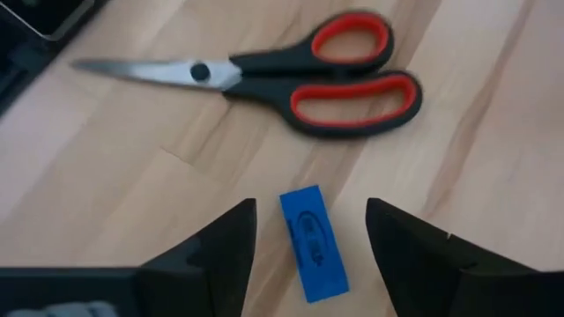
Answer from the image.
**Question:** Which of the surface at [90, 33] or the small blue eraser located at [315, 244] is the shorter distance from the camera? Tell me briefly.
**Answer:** The small blue eraser located at [315, 244] is closer.

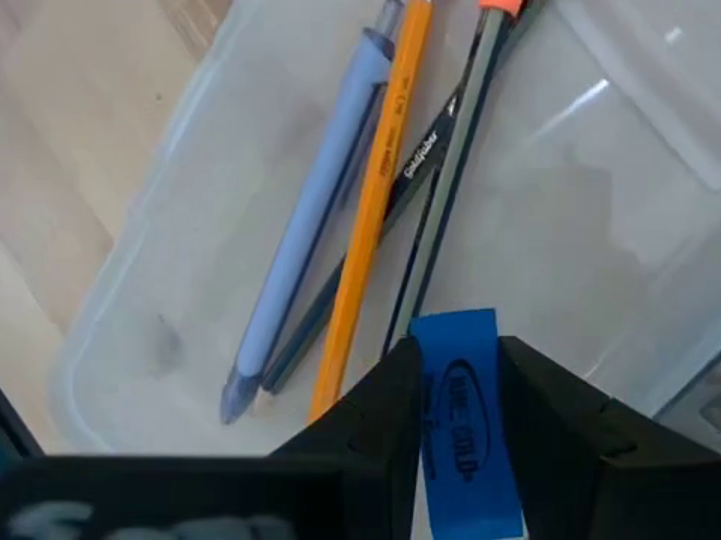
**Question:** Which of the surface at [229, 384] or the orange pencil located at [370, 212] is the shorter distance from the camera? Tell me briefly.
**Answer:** The orange pencil located at [370, 212] is closer.

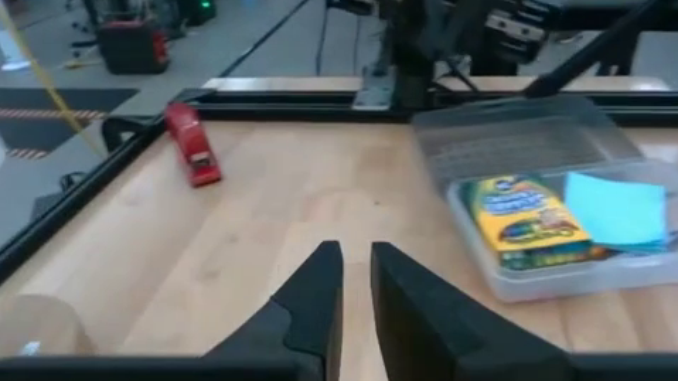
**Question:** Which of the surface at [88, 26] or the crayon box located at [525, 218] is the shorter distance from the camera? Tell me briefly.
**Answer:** The crayon box located at [525, 218] is closer.

